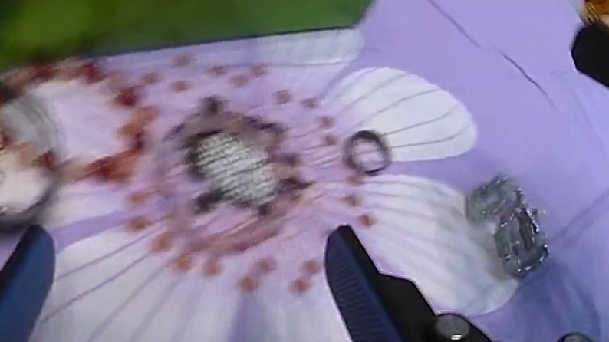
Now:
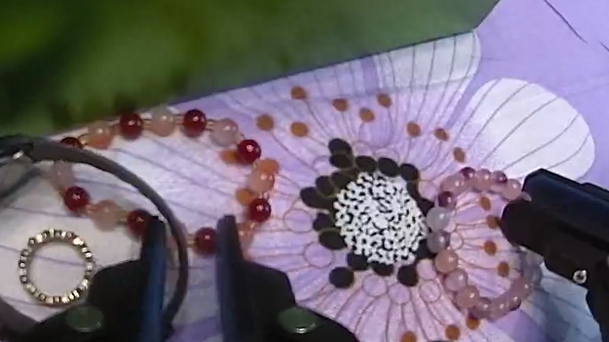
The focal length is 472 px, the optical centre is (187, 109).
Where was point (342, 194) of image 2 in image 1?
[212, 139]
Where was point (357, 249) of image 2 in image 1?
[222, 183]
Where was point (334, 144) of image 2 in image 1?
[210, 100]
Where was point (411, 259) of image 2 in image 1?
[271, 198]
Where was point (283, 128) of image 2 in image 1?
[167, 83]
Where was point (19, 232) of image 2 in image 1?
out of view
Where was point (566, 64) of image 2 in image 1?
[454, 63]
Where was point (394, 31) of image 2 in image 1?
[270, 14]
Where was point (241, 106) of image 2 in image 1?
[134, 64]
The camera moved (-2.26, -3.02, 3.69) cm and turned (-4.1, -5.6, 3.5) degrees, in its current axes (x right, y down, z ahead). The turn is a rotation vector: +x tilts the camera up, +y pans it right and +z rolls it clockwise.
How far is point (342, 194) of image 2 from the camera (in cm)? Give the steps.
Same point in image 1: (212, 139)
Lens distortion: too large to triangulate
Estimated depth ~ 14.5 cm
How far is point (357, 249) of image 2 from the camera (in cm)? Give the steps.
Same point in image 1: (222, 183)
Lens distortion: too large to triangulate
Estimated depth ~ 13.6 cm
